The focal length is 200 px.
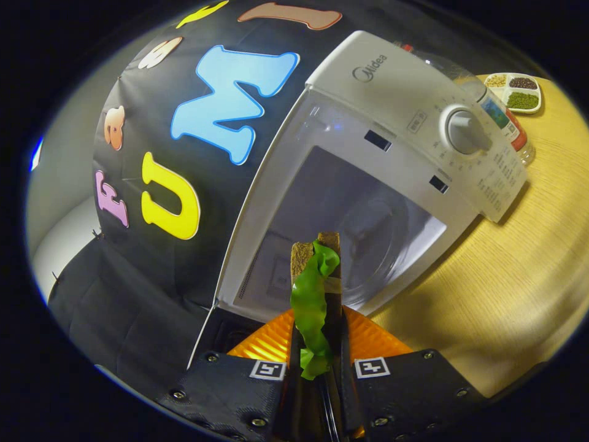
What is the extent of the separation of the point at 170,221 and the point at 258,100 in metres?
0.545

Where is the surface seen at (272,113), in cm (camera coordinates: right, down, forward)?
(-5.9, -28.8, 40.6)

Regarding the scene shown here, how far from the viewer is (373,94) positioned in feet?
0.296

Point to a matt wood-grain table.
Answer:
[535, 246]

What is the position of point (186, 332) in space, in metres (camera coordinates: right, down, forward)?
(-0.529, 0.574, 0.696)

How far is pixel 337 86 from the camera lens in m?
0.091

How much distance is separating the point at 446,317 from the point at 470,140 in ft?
0.671

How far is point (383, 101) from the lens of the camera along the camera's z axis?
0.301ft

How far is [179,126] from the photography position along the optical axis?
45.5 centimetres

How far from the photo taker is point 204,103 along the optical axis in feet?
1.337

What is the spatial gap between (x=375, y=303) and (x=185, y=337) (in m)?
0.894

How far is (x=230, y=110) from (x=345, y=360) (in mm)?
549

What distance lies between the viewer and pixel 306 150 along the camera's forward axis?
0.490 feet

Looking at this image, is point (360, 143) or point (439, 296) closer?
point (360, 143)

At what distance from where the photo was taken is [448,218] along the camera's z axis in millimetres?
156

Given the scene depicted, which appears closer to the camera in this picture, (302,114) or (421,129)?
(421,129)

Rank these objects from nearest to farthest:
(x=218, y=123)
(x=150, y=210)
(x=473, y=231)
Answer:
(x=473, y=231)
(x=218, y=123)
(x=150, y=210)

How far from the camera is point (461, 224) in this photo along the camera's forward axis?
0.515 feet
